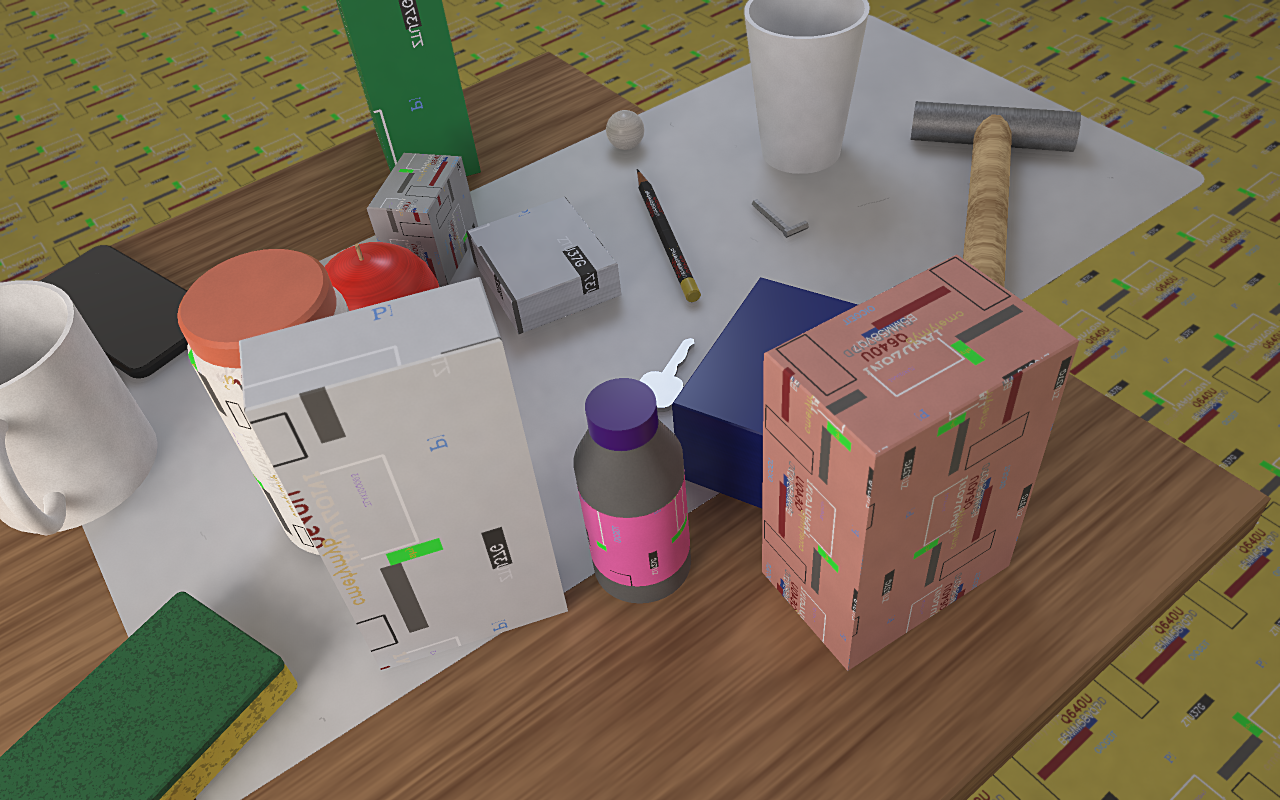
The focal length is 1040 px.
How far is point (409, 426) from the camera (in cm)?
38.3
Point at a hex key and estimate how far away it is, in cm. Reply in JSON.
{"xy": [779, 222], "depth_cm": 68.5}
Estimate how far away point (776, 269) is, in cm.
66.0
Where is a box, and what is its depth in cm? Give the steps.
Pixel: (408, 468)
Endpoints: (296, 509), (527, 448)
Apparent span = √((527 - 296)² + (509 - 448)²) = 239 px
Physical span ≈ 9.0 cm
Depth = focal length · physical span / apparent span = 1040 · 9.0 / 239 = 39.2 cm
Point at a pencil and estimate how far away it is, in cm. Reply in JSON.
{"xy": [668, 240], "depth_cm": 67.5}
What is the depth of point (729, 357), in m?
0.526
